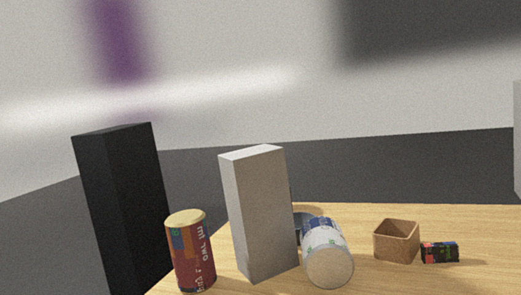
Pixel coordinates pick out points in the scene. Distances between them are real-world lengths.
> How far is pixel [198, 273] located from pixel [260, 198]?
15.3 cm.
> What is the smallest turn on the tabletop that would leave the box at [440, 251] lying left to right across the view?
9°.
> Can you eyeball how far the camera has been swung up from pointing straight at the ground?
79°.
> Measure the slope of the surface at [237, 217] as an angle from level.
90°.
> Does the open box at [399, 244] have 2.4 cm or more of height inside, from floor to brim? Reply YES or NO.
YES.
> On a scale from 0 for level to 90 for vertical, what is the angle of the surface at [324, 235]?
1°.
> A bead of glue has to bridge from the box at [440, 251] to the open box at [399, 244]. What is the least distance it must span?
1.0 cm.
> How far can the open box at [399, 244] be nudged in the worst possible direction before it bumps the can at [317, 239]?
4.5 cm.
